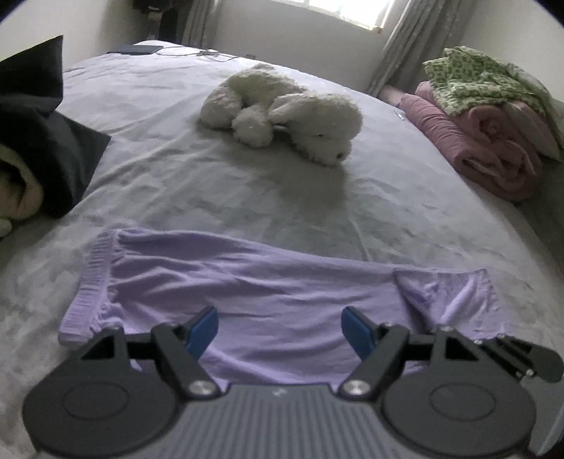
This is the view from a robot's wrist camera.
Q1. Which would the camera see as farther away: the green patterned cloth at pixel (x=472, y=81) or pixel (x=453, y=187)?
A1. The green patterned cloth at pixel (x=472, y=81).

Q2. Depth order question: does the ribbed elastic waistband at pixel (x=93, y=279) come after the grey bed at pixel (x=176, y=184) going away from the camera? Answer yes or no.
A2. No.

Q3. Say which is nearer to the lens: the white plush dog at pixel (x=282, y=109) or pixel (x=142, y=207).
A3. Pixel (x=142, y=207).

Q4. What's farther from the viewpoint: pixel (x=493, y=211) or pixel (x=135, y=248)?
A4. Pixel (x=493, y=211).

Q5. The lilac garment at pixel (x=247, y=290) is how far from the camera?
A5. 20.6 cm.

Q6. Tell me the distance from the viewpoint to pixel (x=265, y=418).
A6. 4.8 cm.

